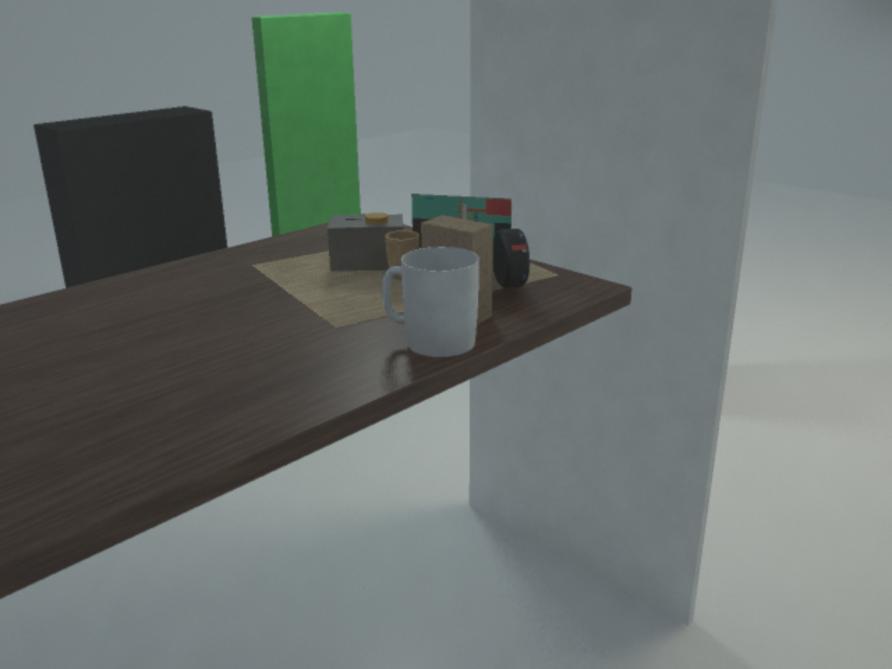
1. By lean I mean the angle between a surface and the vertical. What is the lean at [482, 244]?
0°
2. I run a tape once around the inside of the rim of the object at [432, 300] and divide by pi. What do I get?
91 millimetres
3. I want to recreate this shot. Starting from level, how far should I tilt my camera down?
23°
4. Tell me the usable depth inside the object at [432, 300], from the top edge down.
107 millimetres
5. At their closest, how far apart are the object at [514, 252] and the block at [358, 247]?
142 millimetres
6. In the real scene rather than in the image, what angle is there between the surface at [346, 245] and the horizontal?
90°
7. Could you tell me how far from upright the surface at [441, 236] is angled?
0°
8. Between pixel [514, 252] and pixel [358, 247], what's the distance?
259 millimetres
